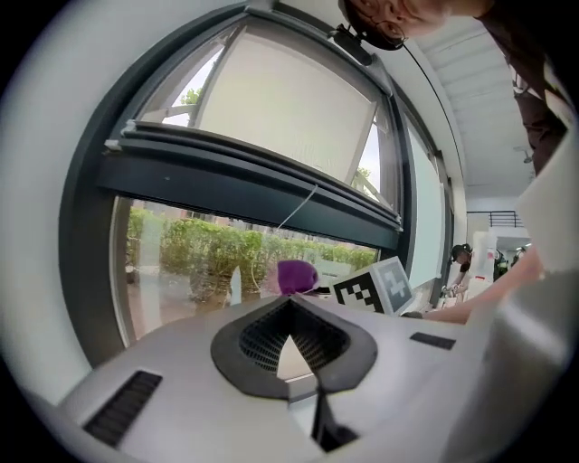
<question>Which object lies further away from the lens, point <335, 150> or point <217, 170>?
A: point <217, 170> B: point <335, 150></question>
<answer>B: point <335, 150></answer>
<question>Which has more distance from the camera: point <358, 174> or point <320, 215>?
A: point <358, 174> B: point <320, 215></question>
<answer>A: point <358, 174></answer>
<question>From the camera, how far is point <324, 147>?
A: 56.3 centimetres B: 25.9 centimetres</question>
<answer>A: 56.3 centimetres</answer>
